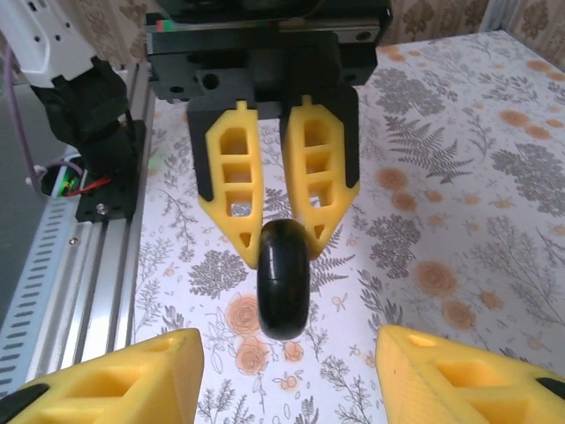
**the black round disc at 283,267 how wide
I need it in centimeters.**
1.9 centimeters

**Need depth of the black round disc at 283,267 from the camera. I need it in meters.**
0.125 meters

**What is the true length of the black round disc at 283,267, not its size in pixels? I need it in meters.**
0.045 meters

